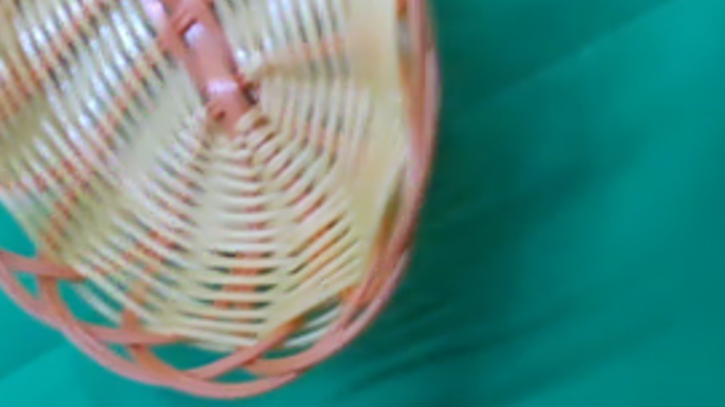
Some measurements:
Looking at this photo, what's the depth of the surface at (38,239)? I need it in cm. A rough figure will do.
30 centimetres
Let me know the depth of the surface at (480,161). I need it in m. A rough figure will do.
0.28 metres
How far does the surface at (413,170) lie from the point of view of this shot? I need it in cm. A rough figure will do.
25 centimetres
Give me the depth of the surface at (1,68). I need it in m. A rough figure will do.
0.31 metres
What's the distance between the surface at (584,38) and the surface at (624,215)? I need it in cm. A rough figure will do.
4 centimetres
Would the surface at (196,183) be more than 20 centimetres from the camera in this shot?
yep
